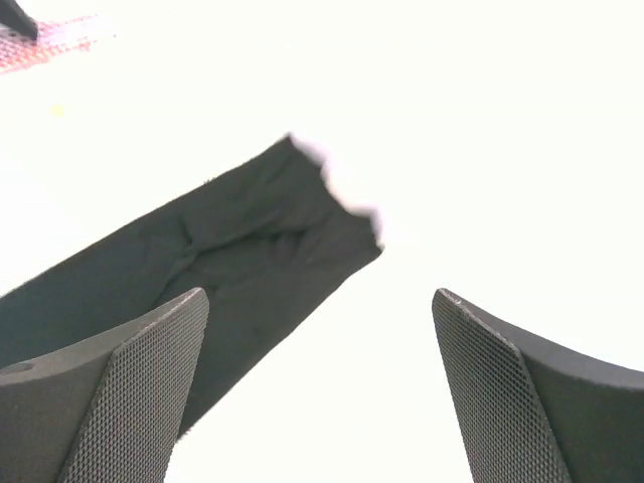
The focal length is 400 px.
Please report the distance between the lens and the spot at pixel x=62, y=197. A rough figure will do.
Approximately 20 in

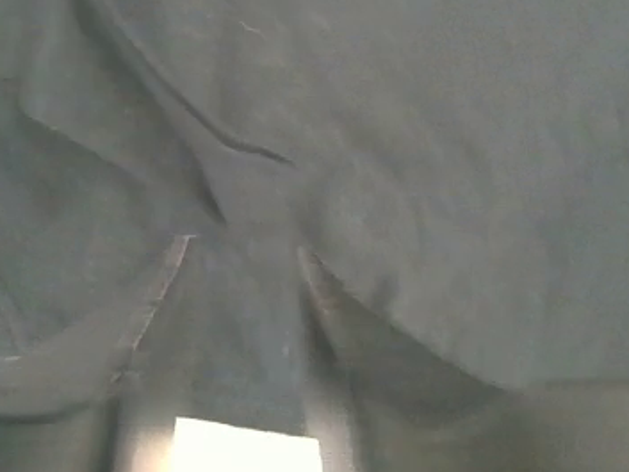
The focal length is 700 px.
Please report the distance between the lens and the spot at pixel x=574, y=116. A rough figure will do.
Approximately 11 in

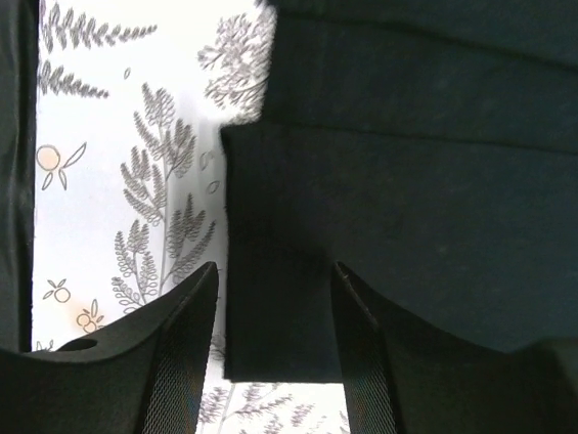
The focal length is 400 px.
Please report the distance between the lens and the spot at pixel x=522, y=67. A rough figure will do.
Approximately 6 in

